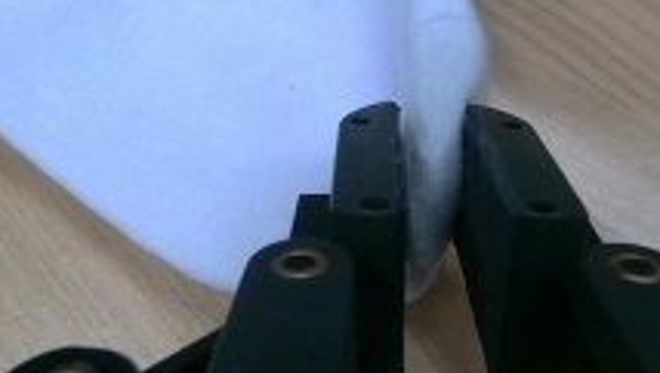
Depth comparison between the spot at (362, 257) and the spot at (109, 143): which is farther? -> spot at (109, 143)
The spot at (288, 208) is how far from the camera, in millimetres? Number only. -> 104
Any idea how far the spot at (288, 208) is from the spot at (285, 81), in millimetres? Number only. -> 28
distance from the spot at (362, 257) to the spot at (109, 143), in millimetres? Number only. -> 64
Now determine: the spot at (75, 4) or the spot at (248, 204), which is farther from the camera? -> spot at (75, 4)
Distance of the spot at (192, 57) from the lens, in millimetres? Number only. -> 128
